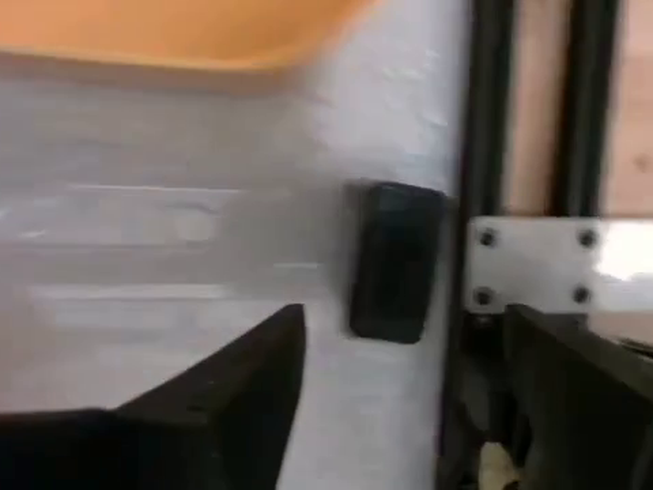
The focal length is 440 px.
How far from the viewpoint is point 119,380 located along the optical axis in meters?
0.245

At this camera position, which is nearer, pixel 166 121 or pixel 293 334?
pixel 293 334

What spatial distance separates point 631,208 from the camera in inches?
9.33

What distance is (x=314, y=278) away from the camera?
0.243 m

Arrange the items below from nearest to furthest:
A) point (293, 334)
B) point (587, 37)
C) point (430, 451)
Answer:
point (293, 334) < point (587, 37) < point (430, 451)

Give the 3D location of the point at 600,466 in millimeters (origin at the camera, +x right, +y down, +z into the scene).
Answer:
(44, 35, 66)

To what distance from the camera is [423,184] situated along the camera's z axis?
0.239m

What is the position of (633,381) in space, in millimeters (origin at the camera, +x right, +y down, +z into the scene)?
(46, 21, 61)

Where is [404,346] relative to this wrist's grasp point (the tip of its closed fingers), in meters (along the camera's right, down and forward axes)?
(0.024, 0.040, 0.144)

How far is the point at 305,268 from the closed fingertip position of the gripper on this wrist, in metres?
0.138

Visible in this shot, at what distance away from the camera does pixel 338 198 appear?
23.8 centimetres

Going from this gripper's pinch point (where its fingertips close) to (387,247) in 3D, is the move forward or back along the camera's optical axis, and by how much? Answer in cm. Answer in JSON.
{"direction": "forward", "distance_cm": 12.4}

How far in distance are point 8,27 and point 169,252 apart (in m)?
0.123

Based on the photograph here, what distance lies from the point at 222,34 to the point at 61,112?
86 millimetres

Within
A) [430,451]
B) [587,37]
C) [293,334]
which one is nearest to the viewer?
[293,334]

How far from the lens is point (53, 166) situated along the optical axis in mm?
228

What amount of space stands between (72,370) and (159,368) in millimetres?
43

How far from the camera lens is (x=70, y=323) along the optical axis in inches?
9.42

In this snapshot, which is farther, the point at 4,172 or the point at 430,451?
the point at 430,451

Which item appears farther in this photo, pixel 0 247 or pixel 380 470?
pixel 380 470

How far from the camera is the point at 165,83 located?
225 mm

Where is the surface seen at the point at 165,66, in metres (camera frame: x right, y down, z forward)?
(-0.076, -0.085, 0.217)

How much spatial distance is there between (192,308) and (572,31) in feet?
0.830

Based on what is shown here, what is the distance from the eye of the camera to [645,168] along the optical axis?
23.6 centimetres

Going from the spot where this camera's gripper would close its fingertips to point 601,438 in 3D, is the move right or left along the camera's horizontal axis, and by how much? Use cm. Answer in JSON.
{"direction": "right", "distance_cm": 2.2}

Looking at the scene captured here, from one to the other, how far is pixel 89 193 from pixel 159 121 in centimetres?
5.0

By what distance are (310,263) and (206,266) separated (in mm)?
55
